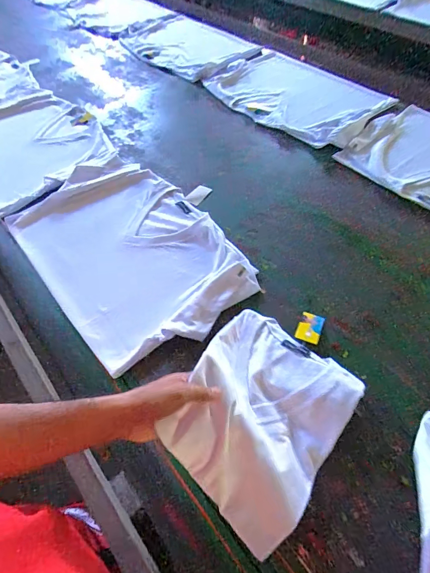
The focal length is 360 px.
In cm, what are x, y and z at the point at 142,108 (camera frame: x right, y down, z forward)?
(-22.9, -56.8, 114.4)

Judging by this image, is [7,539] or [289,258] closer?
[7,539]

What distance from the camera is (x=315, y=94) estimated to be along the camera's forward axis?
42.54 inches

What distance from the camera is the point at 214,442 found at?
48.3 cm

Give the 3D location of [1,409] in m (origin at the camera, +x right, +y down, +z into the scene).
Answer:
(-0.250, 0.144, 0.420)

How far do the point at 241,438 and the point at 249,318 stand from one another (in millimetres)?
225

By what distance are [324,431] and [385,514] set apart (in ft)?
0.400

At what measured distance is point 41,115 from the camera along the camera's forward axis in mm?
1109

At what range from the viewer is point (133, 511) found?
1.692 feet

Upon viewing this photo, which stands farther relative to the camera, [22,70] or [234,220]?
[22,70]

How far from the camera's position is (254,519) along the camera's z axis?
0.475m

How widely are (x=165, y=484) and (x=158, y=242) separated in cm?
47.4

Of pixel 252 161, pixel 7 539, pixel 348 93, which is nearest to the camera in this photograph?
pixel 7 539

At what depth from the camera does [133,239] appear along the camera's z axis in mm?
803

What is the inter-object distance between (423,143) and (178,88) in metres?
0.770

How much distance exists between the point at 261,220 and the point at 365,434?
47.3cm

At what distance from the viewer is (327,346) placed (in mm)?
616

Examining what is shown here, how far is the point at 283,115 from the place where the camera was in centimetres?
106.0

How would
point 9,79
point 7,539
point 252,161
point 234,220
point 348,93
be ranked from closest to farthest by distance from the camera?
point 7,539 < point 234,220 < point 252,161 < point 348,93 < point 9,79

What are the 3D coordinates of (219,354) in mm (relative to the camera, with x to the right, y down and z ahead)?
(7, 107, 560)

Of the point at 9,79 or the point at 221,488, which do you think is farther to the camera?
the point at 9,79

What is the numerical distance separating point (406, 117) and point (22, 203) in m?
1.038

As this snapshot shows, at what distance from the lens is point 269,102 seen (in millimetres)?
1089
